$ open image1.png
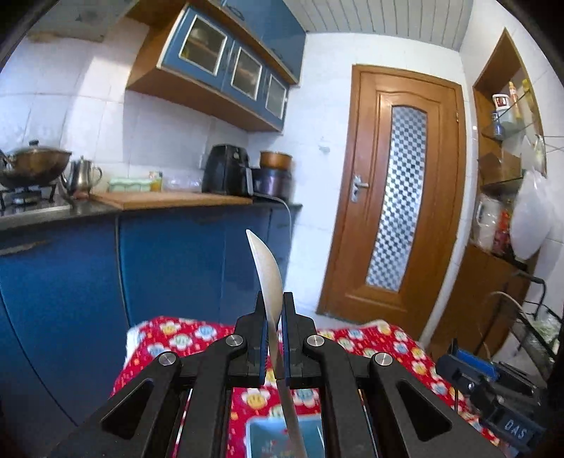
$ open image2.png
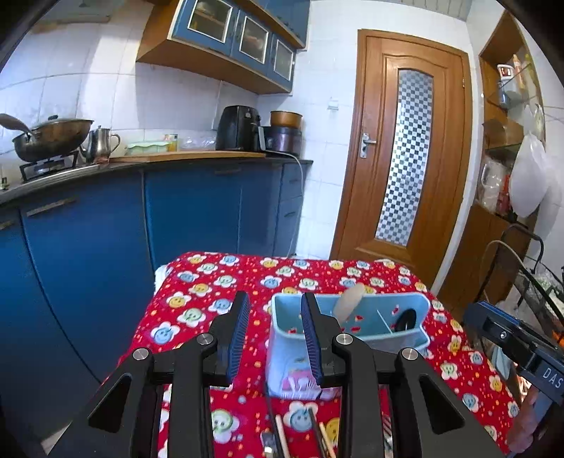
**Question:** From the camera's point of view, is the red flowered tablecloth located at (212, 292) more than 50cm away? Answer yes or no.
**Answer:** no

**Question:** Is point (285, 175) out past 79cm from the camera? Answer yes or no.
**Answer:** yes

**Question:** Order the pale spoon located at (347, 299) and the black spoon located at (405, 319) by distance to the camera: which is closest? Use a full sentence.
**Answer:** Of the black spoon located at (405, 319) and the pale spoon located at (347, 299), the one nearer the lens is the pale spoon.

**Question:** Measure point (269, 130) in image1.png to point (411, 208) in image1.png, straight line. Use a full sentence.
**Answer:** The distance separating point (269, 130) in image1.png and point (411, 208) in image1.png is roughly 115.7cm.

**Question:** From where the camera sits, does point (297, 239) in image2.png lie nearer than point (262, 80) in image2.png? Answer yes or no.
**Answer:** no

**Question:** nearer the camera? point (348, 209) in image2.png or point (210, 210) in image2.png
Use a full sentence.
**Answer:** Of point (348, 209) in image2.png and point (210, 210) in image2.png, the shallower in depth is point (210, 210) in image2.png.

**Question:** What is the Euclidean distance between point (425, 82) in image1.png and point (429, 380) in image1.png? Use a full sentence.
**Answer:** The segment joining point (425, 82) in image1.png and point (429, 380) in image1.png has a length of 173.8cm.

